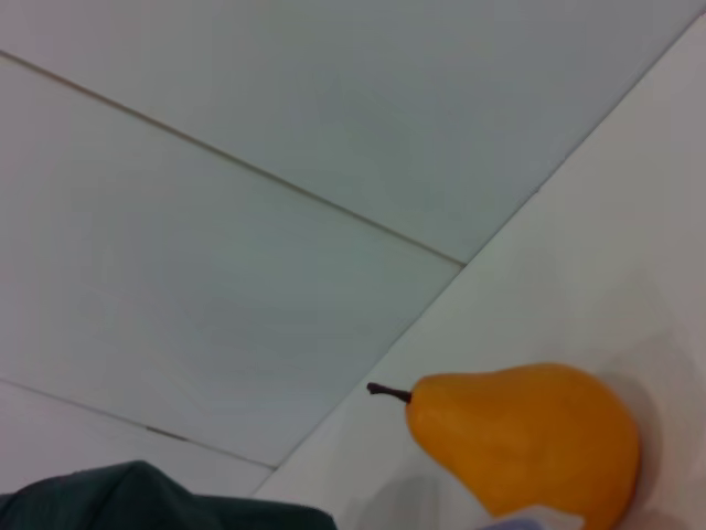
The surface at (337, 436) or the surface at (371, 454), which one's closer? Tell me briefly. The surface at (371, 454).
What's the 3D distance the surface at (371, 454) to the surface at (337, 436)? Tell me briefly. Best guess: 9.1 centimeters.
How far is the surface at (204, 229) from me, looking through this camera? Tell me briefly. Its depth is about 49.7 centimeters.
Can you tell if the surface at (167, 257) is more than 30 centimeters away from the camera? True or false? true
In this image, which is closer: the surface at (13, 151) or the surface at (332, 488)? Tell me briefly. It looks like the surface at (13, 151) is nearer.
Distance of the surface at (233, 264) from the lens? Tell me briefly. The surface at (233, 264) sits about 52.0 centimeters away.
So how far is the surface at (233, 264) from the surface at (167, 257)? Tell me briefly. roughly 5.1 centimeters
